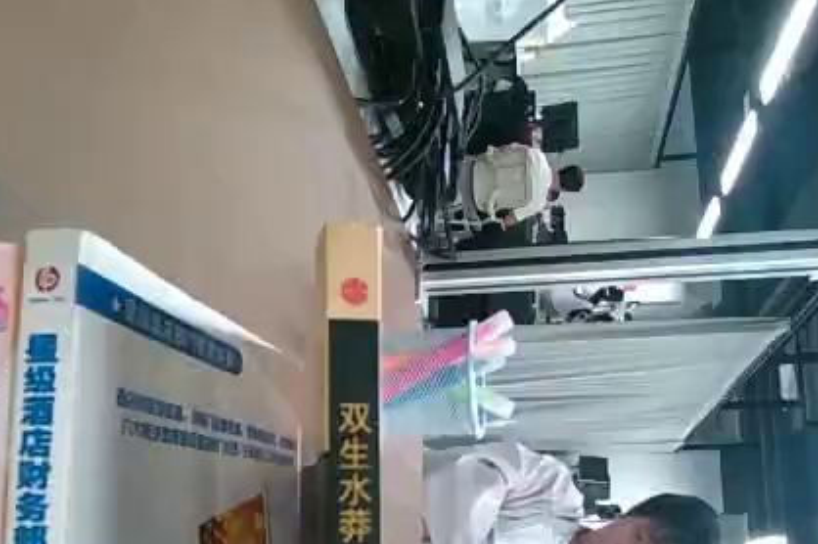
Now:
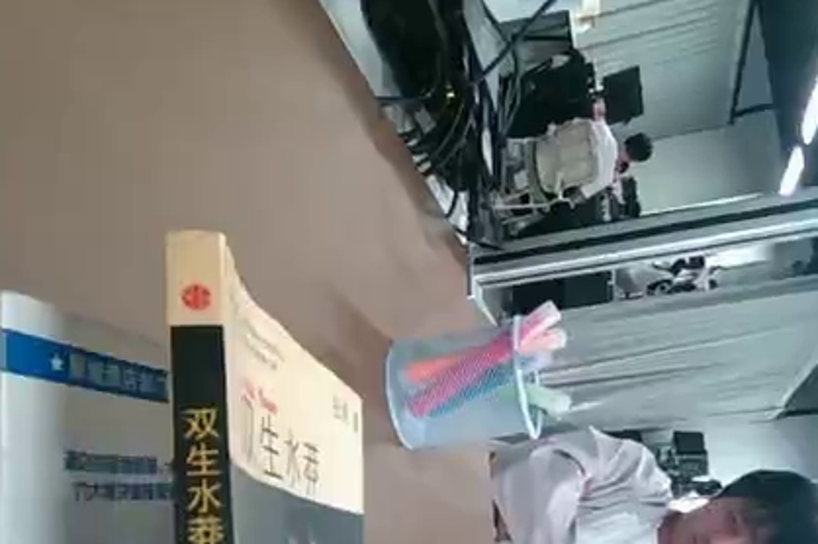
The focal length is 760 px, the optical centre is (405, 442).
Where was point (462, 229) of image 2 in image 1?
[415, 235]
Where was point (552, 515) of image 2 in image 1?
[473, 521]
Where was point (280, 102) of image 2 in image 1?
[275, 90]
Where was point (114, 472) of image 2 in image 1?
[151, 413]
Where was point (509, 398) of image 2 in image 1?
[461, 398]
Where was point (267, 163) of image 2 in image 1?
[260, 146]
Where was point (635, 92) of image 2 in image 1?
[571, 126]
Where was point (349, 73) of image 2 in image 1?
[335, 74]
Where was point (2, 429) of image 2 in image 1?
[73, 358]
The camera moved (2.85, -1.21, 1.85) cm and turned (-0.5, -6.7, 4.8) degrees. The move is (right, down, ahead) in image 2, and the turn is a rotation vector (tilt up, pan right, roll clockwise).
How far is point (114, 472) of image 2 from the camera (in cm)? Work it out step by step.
In image 1: (151, 413)
Lens distortion: small
With the camera's turn undone = (151, 413) rotated by (0.5, 6.7, -4.8) degrees = (245, 424)
Disparity in x = 245 − 114 = 131 px
Pixels from centre = 245 − 405 = -160 px
Depth = (focal length × move right − pixels from centre × move ahead) ÷ disparity = (760 × 2.85 − (-160) × 1.85) ÷ 131 = (2166 − (-296)) ÷ 131 = 2462 ÷ 131 = 18.8 cm
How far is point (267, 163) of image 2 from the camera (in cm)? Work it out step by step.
In image 1: (260, 146)
Lens distortion: small
With the camera's turn undone = (260, 146) rotated by (0.5, 6.7, -4.8) degrees = (326, 153)
Disparity in x = 326 − 267 = 59 px
Pixels from centre = 326 − 405 = -79 px
Depth = (focal length × move right − pixels from centre × move ahead) ÷ disparity = (760 × 2.85 − (-79) × 1.85) ÷ 59 = (2166 − (-146.15)) ÷ 59 = 2312.15 ÷ 59 = 39.2 cm
